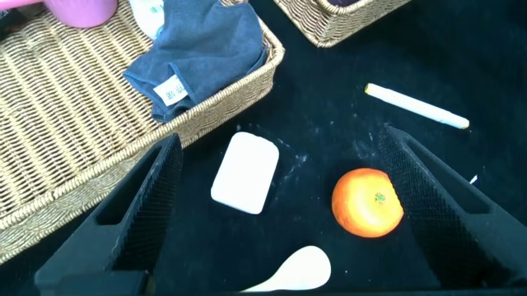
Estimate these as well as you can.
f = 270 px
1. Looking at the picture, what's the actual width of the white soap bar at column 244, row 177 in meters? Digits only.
0.059
